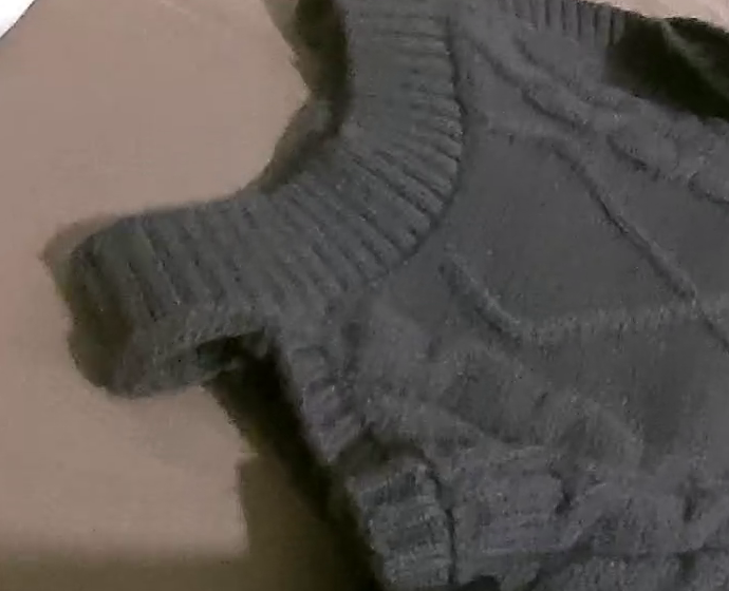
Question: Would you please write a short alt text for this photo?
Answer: Grey cable-knit garment on a beige surface

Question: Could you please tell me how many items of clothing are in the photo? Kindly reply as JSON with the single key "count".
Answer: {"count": 1}

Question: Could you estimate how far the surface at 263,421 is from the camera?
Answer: 183 mm.

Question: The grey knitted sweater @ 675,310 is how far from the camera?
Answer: I'd say 228 mm.

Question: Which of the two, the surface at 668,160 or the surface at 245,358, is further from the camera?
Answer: It's the surface at 668,160.

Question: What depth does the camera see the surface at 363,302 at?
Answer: I'd estimate 197 mm.

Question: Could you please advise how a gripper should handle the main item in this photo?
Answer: Pinch a fold gently, without snagging the yarn

